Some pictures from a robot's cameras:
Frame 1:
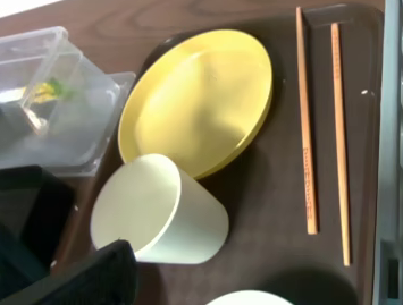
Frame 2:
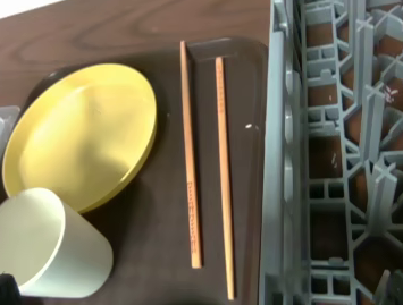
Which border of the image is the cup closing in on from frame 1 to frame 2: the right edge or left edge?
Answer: Left edge.
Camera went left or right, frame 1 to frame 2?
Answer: Right.
